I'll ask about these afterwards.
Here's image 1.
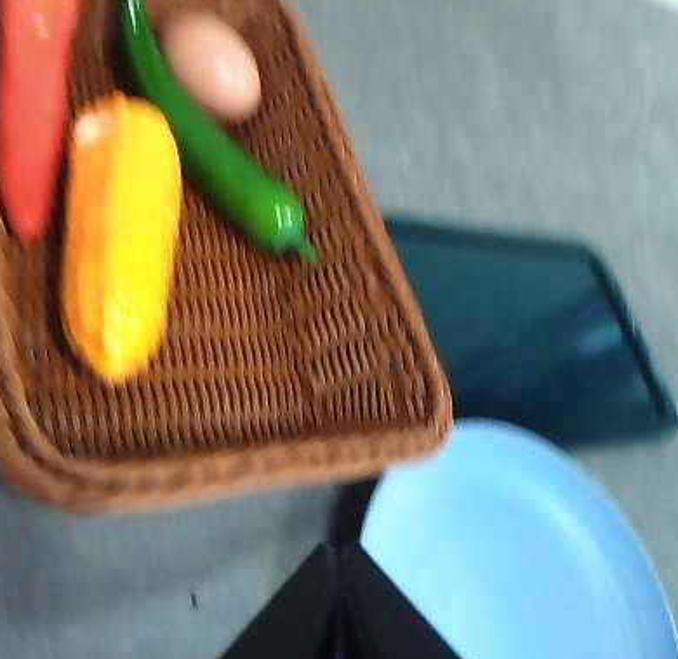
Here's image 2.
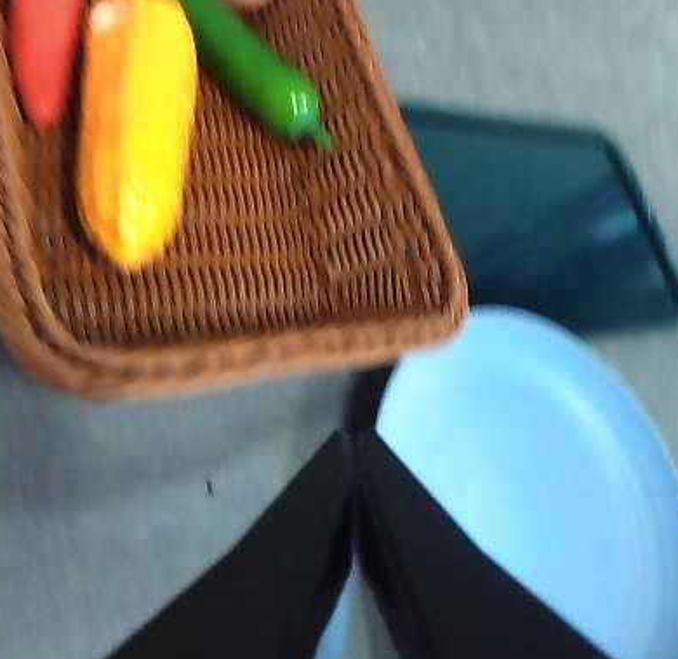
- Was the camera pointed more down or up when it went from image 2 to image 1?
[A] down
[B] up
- [B]
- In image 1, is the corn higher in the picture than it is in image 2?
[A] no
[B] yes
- [A]
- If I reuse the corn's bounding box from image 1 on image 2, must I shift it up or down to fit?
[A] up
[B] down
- [A]
